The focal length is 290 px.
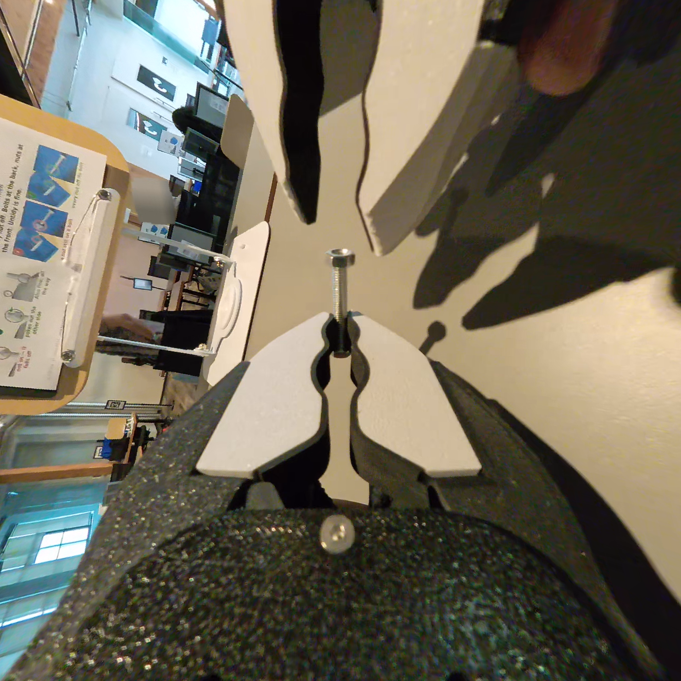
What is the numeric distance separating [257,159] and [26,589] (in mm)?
7946

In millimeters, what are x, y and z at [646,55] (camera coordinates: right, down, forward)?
(104, -97, 97)

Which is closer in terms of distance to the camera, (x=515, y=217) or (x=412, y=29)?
(x=412, y=29)

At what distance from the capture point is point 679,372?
8.0 centimetres

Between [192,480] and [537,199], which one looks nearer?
[192,480]

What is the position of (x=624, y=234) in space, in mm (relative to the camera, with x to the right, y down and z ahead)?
(93, -35, 94)

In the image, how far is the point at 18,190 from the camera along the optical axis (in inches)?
12.24

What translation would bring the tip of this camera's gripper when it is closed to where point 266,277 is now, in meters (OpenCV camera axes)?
(-0.085, -0.063, 0.185)

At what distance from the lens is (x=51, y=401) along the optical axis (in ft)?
1.10

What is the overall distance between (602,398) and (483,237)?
3.14 inches

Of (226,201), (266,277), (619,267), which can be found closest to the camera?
(619,267)

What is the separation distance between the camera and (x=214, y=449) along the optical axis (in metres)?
0.07

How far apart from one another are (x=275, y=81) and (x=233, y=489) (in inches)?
4.14

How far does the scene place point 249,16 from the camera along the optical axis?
75 mm

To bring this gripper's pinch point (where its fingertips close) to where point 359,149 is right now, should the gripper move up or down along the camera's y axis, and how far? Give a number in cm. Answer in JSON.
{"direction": "up", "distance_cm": 14.1}

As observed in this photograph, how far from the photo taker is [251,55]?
0.264 ft

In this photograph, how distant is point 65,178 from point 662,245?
0.50 metres

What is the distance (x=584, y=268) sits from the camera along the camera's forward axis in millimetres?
101

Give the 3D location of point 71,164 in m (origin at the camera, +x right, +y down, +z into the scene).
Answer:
(-0.308, -0.202, 0.328)

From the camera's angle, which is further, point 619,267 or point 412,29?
point 619,267

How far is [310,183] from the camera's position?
10.3cm

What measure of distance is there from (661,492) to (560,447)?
0.078ft

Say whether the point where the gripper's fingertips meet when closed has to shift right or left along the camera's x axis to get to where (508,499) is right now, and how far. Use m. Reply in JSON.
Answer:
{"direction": "right", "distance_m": 0.035}

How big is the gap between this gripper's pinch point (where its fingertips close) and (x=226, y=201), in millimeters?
2478

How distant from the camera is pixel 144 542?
52 millimetres

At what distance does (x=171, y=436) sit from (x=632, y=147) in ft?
0.55

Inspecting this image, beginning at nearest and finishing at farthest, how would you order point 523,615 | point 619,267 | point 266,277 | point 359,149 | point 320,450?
point 523,615
point 320,450
point 619,267
point 359,149
point 266,277
